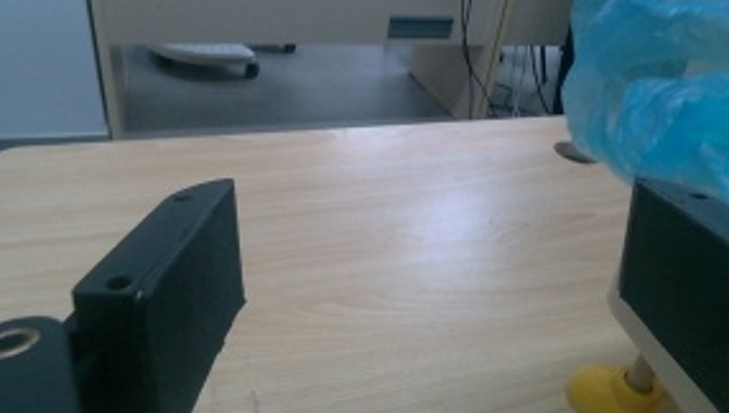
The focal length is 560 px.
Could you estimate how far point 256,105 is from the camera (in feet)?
6.26

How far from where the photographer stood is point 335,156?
1.705 ft

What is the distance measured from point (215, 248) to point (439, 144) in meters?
0.50

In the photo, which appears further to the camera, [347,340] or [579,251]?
[579,251]

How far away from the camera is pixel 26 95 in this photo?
4.546 feet

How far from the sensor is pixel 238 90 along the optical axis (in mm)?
1993

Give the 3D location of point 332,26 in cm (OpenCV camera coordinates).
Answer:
(-9.1, -51.2, 155.5)

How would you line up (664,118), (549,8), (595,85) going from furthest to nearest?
(549,8) > (595,85) > (664,118)

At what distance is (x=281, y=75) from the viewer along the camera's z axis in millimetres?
2150

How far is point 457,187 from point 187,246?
0.44 metres

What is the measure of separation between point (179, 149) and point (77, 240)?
0.14 metres

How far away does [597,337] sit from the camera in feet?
1.20

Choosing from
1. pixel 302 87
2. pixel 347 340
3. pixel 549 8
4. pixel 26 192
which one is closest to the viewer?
pixel 347 340

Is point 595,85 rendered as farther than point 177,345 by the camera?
Yes

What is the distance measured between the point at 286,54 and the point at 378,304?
213.5 cm

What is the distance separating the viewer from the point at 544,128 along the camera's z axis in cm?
63.0

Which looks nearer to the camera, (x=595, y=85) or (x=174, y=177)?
(x=595, y=85)

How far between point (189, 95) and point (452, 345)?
1774 mm

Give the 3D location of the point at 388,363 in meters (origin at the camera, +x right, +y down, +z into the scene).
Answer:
(0.014, 0.092, 0.329)

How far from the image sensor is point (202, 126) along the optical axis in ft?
5.75

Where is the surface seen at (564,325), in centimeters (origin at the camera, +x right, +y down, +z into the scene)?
(13.4, 7.9, 37.1)

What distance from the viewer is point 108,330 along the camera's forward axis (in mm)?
65

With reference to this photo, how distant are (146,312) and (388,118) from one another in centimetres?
192.6
